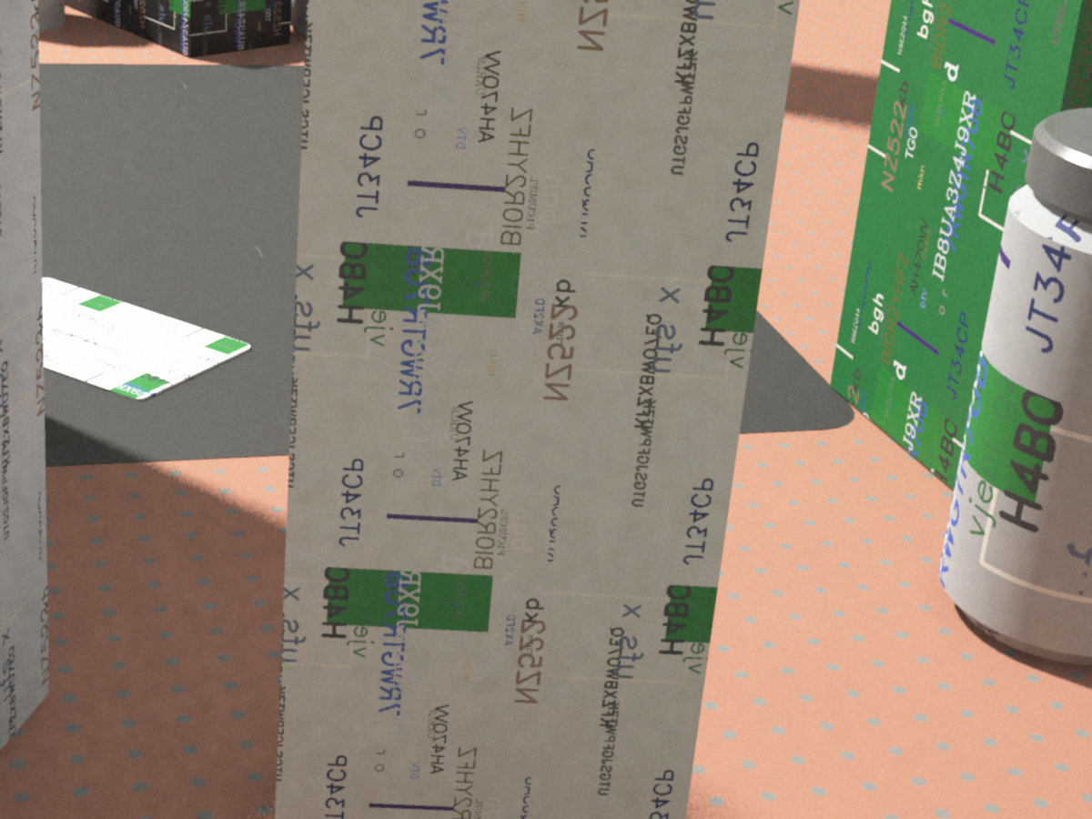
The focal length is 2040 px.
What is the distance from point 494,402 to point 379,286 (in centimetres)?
2.6

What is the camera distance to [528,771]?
1.140 ft

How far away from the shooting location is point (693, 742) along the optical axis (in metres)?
0.347

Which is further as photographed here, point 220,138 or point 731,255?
point 220,138

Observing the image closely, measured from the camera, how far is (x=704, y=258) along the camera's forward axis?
1.018 feet

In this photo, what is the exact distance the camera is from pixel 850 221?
798 millimetres

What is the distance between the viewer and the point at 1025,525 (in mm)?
487

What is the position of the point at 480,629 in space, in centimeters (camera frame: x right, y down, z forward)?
(-1.1, 3.6, 33.5)

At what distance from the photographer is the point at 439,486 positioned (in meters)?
0.324

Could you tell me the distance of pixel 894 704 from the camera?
47.7cm

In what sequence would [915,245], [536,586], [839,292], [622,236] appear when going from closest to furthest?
[622,236] → [536,586] → [915,245] → [839,292]

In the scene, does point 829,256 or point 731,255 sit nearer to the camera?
point 731,255

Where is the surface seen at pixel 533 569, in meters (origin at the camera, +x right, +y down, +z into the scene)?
(-0.002, 0.026, 0.331)

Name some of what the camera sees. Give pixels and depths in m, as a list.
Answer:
- card (125, 343): 0.626 m

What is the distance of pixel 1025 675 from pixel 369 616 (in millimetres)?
219

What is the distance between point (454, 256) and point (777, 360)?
36.4cm

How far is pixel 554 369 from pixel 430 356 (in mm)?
19

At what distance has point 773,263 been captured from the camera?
29.37 inches
